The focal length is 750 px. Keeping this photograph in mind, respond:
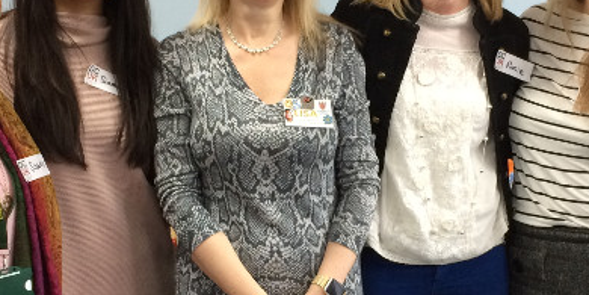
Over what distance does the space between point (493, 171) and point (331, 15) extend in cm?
59

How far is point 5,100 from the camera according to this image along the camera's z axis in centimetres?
153

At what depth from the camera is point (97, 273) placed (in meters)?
1.78

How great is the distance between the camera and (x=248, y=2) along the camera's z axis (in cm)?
172

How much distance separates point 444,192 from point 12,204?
964 mm

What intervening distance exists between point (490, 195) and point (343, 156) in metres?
0.41

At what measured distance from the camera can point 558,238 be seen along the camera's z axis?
71.2 inches

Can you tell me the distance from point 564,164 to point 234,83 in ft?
2.68

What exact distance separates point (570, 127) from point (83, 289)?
3.98 ft

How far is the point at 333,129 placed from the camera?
1673 millimetres

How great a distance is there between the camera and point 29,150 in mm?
1509

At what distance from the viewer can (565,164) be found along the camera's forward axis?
1.78 m

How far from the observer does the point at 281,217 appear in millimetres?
1628

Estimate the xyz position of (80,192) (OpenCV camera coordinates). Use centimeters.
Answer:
(-48, 10, 172)

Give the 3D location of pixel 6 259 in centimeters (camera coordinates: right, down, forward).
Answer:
(-54, 21, 145)

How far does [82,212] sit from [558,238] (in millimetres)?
1133

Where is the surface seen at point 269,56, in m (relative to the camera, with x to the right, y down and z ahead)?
(-0.06, -0.21, 1.72)

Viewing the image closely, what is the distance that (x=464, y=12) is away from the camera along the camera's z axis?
188 cm
